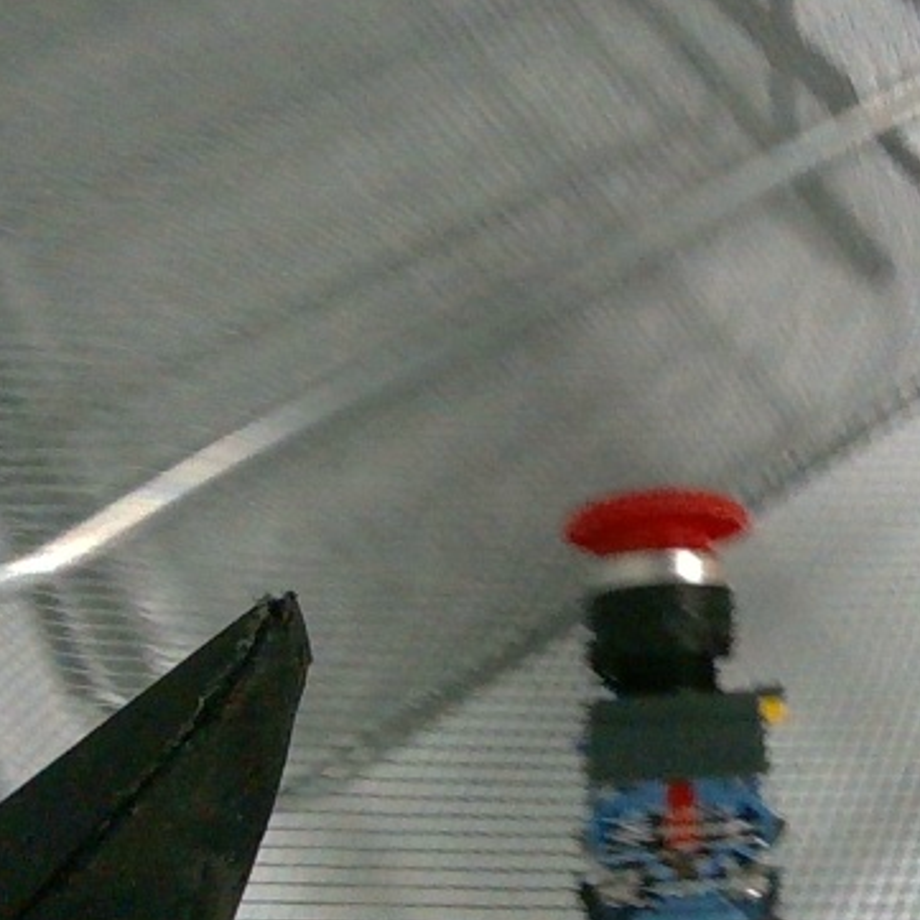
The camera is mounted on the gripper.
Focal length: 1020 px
How far ahead along the tool axis is the button near [671, 747] from the TCP? In centimetres, please.
Answer:
approximately 4.4 centimeters
